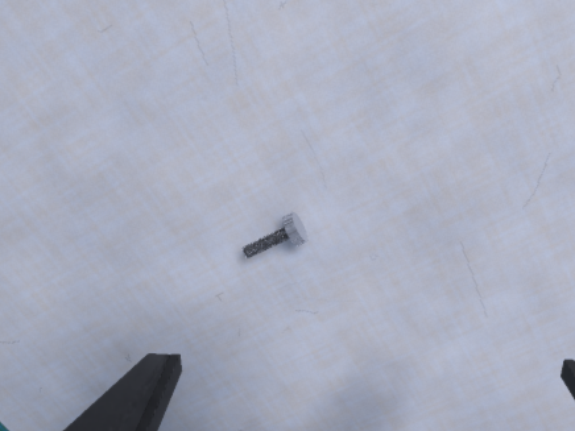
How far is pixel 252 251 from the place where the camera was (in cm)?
23.2

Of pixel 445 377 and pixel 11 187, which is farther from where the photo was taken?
pixel 445 377

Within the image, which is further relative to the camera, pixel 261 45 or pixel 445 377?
pixel 445 377

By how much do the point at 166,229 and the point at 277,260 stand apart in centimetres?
5.2

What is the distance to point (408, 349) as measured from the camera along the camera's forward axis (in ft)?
0.84

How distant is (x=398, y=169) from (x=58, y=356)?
0.19m

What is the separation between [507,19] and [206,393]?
0.22 metres

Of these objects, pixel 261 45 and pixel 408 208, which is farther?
pixel 408 208

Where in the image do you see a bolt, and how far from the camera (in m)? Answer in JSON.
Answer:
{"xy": [278, 236], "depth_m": 0.228}

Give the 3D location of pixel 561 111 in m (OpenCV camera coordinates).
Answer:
(0.111, -0.042, 0.206)

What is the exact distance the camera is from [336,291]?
247 millimetres

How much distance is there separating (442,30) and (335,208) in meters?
0.09

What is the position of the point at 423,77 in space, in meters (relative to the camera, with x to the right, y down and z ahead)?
(0.054, -0.055, 0.206)

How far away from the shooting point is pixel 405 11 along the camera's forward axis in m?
0.20

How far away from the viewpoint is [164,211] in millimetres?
239

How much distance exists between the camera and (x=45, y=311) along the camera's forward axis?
0.27 m

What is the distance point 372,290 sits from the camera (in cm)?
24.6

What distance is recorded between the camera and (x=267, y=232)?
0.24 metres
